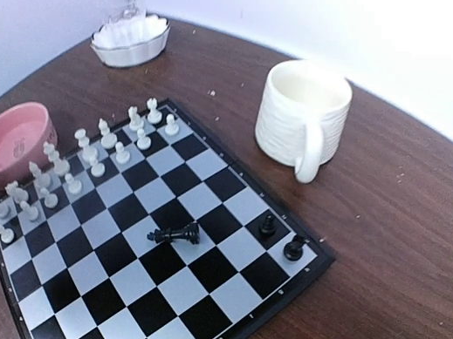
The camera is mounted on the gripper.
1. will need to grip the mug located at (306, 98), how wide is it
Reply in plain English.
Something like 9 cm.
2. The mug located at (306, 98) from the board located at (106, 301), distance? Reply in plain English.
It's about 30 cm.
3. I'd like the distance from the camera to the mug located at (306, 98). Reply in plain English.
Its depth is about 32 cm.
